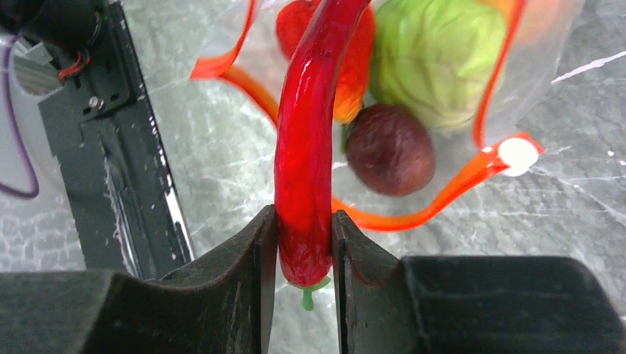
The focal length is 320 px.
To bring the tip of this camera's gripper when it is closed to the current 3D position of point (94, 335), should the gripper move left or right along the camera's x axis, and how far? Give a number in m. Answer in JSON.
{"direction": "left", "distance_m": 0.016}

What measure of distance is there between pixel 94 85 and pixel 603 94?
0.469 meters

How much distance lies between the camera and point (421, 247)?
26.8 centimetres

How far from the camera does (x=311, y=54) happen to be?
11.6cm

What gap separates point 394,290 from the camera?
3.8cm

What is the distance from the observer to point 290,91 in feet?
0.393

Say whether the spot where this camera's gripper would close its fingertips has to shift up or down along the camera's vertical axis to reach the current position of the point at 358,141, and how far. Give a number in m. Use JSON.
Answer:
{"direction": "up", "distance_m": 0.040}

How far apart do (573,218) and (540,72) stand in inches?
4.59

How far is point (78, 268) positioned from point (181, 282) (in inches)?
13.83

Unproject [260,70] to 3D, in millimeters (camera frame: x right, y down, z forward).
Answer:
(-56, -101, 307)

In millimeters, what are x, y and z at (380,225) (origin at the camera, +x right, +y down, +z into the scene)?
(53, 43, 276)

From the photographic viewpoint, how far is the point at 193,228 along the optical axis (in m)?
0.310

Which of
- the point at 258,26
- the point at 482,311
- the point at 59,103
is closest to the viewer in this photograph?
the point at 482,311

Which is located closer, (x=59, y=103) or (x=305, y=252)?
(x=305, y=252)

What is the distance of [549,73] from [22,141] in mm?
525

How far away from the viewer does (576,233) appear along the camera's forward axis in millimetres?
246

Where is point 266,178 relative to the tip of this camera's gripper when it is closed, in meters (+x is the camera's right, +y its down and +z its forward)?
(-0.043, -0.016, 0.150)

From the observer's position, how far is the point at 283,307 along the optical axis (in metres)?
0.287

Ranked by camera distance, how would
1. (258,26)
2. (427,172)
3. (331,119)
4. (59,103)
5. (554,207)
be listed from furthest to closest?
1. (59,103)
2. (258,26)
3. (554,207)
4. (427,172)
5. (331,119)

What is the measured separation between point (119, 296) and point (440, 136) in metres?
0.273

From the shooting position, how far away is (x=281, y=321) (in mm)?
287

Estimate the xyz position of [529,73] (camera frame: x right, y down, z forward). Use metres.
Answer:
(0.161, -0.078, 0.242)

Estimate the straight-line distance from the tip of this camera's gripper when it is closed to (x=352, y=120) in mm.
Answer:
77

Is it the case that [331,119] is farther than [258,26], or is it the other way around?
[258,26]

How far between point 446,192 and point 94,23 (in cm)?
38.2

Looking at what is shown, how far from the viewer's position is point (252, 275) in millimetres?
84

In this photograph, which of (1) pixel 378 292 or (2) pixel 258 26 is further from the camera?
(2) pixel 258 26
